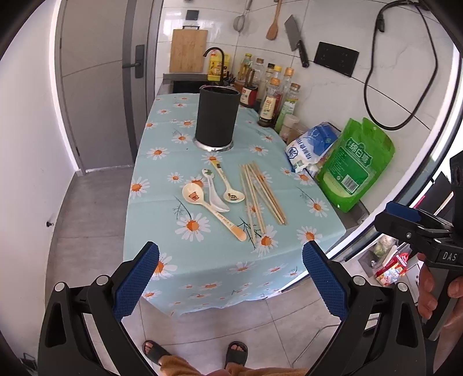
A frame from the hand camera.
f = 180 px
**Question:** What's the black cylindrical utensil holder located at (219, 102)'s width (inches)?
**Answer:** About 3.9 inches

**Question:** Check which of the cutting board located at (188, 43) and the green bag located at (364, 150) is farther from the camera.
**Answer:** The cutting board

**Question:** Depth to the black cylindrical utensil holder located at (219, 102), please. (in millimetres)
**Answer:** About 386 millimetres

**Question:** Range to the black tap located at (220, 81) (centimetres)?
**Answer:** About 109.3 centimetres

